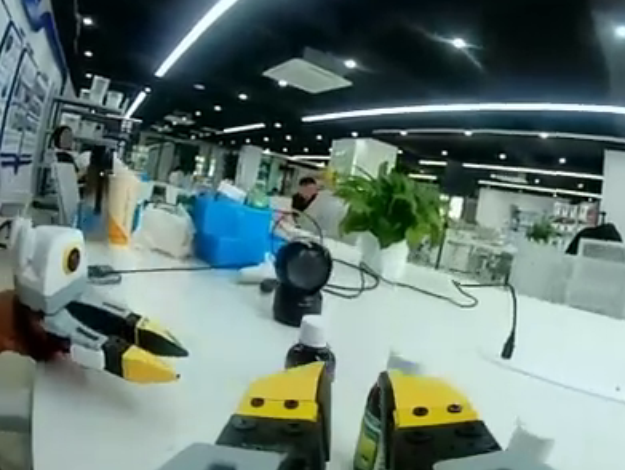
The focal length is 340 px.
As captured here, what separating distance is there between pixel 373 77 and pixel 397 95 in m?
0.490

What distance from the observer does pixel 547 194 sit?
13.321ft

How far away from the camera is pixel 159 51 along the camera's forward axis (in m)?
4.220

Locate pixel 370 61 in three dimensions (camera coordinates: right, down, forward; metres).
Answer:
(0.626, -2.032, 3.558)

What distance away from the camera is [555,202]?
157.14 inches

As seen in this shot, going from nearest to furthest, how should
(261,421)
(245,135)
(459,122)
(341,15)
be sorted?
(261,421)
(341,15)
(459,122)
(245,135)

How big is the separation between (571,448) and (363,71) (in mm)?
4279

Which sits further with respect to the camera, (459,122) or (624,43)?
(459,122)

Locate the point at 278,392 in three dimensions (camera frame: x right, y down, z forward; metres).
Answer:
(-0.011, 0.046, 0.092)

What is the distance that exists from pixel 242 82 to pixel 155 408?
5.406 m

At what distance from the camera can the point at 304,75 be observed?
404.1 cm

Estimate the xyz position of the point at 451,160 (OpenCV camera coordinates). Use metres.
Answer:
(2.097, -1.122, 4.739)

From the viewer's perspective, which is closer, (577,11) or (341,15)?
(577,11)

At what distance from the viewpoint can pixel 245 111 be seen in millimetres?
5024

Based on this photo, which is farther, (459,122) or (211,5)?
(459,122)

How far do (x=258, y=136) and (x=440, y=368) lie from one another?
490.7cm

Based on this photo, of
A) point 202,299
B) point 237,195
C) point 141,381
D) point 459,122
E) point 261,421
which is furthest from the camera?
point 459,122

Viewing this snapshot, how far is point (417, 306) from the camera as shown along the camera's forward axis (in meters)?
0.720

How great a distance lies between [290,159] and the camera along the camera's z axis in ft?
16.196

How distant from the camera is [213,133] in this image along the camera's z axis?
512.2 cm

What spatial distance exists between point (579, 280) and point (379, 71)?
11.732ft

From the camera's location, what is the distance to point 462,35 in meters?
2.568

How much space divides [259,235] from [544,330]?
689mm
